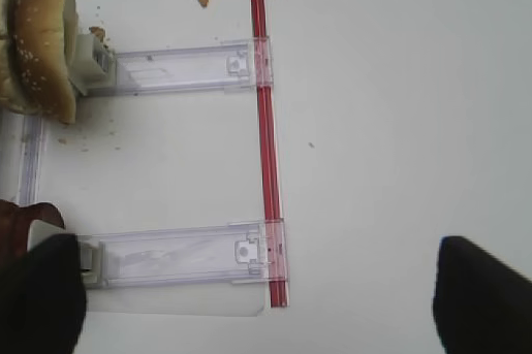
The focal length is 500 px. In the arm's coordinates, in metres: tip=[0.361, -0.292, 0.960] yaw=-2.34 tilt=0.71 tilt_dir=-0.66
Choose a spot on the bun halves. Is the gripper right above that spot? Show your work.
Bun halves: pixel (29, 42)
Going straight down, the gripper lands at: (287, 294)
Error right in the image ≈ -0.135 m
Error up in the image ≈ 0.128 m
Image right, in the arm's axes = (cos(yaw), sin(yaw)) = (cos(-2.34), sin(-2.34)) = (-0.696, -0.718)
Image up, in the arm's axes = (-sin(yaw), cos(yaw)) = (0.718, -0.696)
Move = error right × image right + error up × image up = -0.135 × (-0.696, -0.718) + 0.128 × (0.718, -0.696) = (0.186, 0.008) m
Goal = tip + move = (0.361, -0.292) + (0.186, 0.008) = (0.547, -0.284) m
Distance to move = √(0.186² + 0.008²) = 0.186 m
Lined up (within 0.02 m)? 0.186 ≥ 0.02, so no
